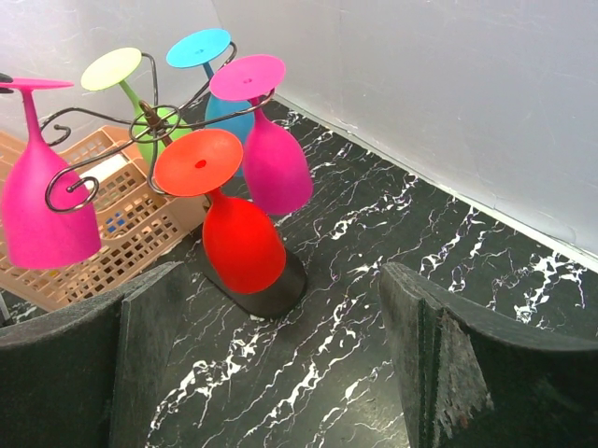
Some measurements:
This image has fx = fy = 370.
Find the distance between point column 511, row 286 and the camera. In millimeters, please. 534 mm
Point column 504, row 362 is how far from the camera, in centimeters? 6.4 cm
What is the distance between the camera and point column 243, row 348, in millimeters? 553 mm
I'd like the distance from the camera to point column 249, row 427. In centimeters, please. 49.0 cm
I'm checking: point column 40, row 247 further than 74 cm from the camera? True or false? false
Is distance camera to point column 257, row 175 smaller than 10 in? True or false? false
